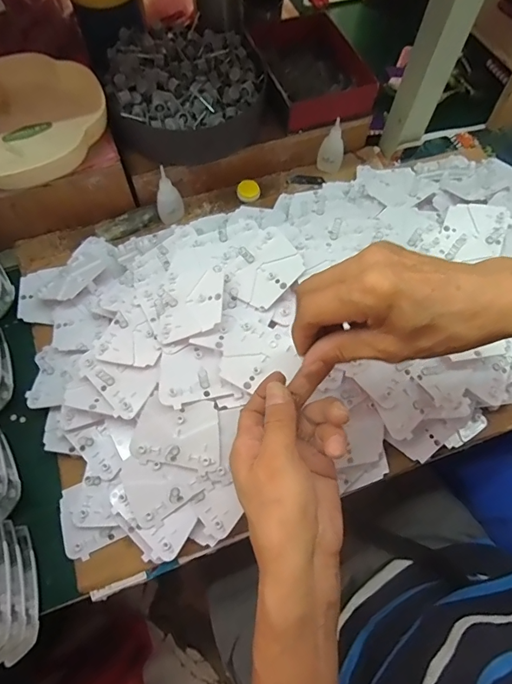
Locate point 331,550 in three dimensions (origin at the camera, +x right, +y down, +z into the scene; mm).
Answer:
(50, 138, 276)

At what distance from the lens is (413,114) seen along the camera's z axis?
56.3 centimetres

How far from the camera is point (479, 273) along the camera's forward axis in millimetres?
258

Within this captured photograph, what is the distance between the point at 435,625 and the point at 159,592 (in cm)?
83.0

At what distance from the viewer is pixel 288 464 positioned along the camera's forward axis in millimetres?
276

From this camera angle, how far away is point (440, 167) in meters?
0.602

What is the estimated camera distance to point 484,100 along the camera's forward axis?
2.330 feet

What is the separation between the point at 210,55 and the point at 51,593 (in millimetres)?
650

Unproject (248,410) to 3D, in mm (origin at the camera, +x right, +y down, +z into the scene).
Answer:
(-6, 56, 344)

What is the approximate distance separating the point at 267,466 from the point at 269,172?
18.55 inches

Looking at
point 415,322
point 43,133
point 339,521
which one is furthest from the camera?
point 43,133

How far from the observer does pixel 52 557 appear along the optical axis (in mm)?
421

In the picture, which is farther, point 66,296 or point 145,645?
point 145,645

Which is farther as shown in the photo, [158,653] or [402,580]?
[158,653]

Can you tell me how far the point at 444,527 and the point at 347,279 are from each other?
0.441m

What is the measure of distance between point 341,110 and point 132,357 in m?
0.432

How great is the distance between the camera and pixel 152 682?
937 millimetres

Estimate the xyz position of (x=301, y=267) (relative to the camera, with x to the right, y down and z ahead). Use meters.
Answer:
(0.045, -0.074, 0.415)

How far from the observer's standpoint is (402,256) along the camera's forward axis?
0.263 m

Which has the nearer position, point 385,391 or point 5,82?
point 385,391

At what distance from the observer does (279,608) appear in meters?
0.253

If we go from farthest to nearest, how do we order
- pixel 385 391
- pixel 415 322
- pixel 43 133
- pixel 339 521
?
pixel 43 133, pixel 385 391, pixel 339 521, pixel 415 322

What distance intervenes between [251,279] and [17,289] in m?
0.303
